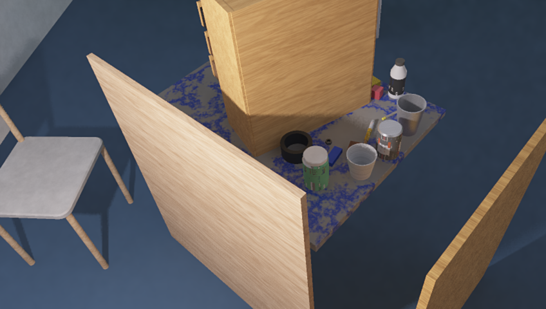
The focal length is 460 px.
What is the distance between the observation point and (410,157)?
2447 millimetres

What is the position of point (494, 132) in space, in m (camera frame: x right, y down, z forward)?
(1.208, -0.117, 2.507)

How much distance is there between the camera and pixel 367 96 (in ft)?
5.18

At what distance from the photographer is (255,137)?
4.676 ft

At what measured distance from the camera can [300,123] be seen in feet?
4.90

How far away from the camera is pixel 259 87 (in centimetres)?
130.4

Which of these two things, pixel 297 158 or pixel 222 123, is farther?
pixel 222 123

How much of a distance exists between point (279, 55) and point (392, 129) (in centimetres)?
40.2

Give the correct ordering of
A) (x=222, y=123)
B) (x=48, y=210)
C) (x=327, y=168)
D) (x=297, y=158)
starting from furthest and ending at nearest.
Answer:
(x=48, y=210), (x=222, y=123), (x=297, y=158), (x=327, y=168)

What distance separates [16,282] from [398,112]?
1898mm

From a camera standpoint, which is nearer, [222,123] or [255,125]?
[255,125]

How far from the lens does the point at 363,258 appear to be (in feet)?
6.80

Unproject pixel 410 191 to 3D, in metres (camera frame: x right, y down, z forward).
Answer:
(0.686, 0.185, 2.298)

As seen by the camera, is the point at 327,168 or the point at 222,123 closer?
the point at 327,168

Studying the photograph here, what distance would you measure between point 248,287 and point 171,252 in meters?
0.55

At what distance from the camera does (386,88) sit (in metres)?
1.65

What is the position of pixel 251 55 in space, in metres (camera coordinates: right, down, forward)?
(-0.057, -0.263, 1.218)

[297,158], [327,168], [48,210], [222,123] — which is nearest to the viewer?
[327,168]

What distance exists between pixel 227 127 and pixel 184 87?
0.976ft

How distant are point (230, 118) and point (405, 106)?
0.58 meters

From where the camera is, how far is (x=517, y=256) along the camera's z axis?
6.592ft

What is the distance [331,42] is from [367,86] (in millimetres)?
276

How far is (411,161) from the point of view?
2425 millimetres
